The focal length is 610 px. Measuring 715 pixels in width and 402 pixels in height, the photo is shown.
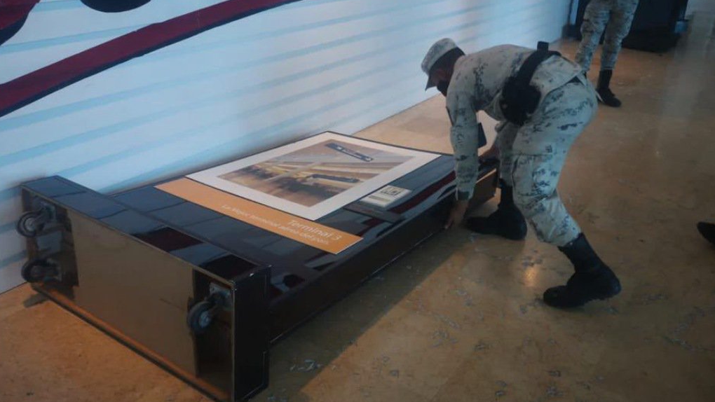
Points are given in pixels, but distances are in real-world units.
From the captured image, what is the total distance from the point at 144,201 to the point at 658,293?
72.2 inches

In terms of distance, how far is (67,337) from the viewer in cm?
179

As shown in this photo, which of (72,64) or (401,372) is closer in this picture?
(401,372)

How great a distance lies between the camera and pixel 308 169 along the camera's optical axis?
2.61 meters

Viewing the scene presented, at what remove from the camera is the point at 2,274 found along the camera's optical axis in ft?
6.56

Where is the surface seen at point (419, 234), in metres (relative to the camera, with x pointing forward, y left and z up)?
(2.25, -0.23, -0.12)

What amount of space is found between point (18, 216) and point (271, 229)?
83 cm

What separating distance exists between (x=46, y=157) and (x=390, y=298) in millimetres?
1250

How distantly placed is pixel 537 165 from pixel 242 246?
3.19 feet

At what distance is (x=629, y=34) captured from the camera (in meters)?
6.30

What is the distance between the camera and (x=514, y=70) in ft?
6.44

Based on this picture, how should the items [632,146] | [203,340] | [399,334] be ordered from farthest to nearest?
[632,146] > [399,334] > [203,340]

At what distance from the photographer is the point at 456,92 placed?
2.04 metres

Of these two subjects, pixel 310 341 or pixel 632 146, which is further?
pixel 632 146

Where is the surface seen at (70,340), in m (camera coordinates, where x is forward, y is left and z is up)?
(1.78, 0.84, -0.41)

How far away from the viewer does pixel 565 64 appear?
197 centimetres

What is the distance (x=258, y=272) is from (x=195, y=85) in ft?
4.33

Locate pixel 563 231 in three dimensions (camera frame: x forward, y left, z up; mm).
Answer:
(1939, -658, -98)

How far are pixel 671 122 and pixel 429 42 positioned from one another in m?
1.68

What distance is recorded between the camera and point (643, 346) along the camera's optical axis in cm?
182

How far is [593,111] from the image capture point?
1989mm

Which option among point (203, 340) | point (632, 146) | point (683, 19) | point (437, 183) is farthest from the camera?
point (683, 19)

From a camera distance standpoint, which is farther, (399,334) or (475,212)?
(475,212)
